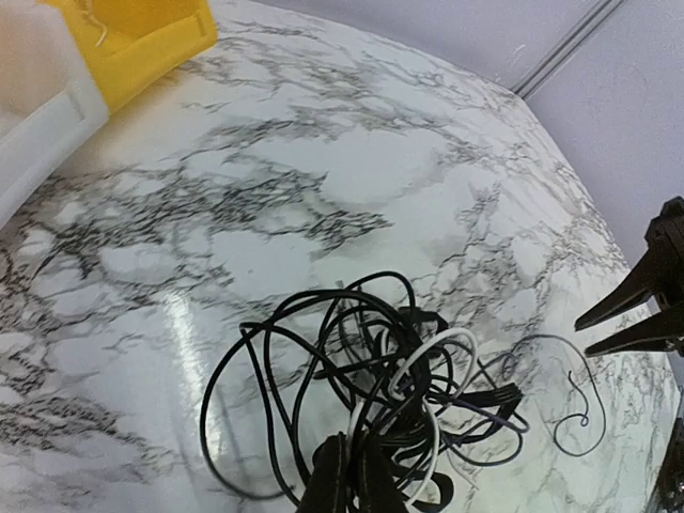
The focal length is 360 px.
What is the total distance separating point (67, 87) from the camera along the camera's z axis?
4.85 inches

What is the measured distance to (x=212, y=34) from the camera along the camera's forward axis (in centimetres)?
21.4

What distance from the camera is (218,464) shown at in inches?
5.12

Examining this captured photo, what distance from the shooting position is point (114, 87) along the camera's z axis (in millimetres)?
148

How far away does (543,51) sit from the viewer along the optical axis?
603mm

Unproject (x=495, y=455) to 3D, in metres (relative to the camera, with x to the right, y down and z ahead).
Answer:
(0.095, 0.124, 0.197)

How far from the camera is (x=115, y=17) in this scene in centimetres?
20.3

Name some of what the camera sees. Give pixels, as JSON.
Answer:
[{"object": "cables", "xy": [397, 386]}]

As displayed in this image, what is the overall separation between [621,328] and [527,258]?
0.732 feet

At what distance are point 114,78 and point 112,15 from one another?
5.32 inches

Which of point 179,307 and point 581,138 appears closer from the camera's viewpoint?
point 179,307

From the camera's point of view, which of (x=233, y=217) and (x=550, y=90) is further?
(x=550, y=90)

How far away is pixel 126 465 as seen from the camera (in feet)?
0.365

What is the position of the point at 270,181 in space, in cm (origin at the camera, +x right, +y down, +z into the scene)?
(-4.8, -5.2, 21.8)

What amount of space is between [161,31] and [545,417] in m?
0.385

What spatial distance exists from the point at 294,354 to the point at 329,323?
0.026 metres

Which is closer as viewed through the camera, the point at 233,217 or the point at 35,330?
the point at 35,330

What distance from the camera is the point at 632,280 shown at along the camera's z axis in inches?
6.80
